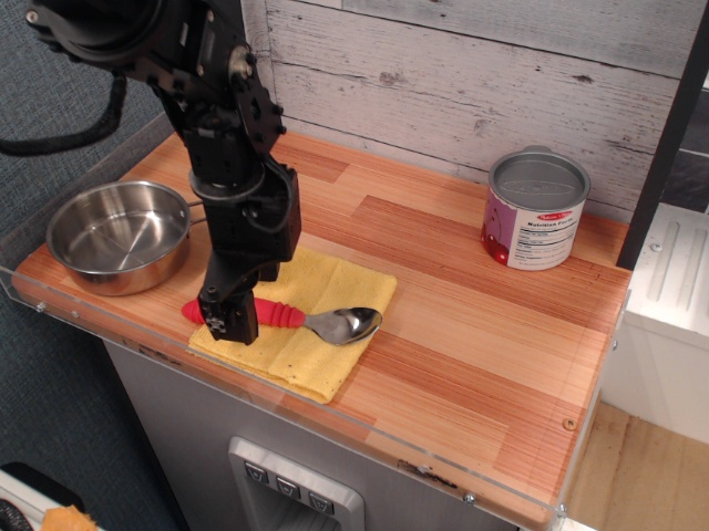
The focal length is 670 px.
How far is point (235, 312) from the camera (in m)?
0.381
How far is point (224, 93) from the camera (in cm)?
29.8
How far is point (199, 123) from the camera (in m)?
0.331
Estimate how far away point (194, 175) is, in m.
0.351
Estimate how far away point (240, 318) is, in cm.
38.4
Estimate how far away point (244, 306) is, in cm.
37.6
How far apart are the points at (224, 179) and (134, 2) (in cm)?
13.1
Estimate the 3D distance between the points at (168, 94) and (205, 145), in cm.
2.9
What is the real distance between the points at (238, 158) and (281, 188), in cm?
2.9
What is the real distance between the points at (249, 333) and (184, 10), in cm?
19.5
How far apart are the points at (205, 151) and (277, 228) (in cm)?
5.6
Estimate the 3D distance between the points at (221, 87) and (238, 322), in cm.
14.5
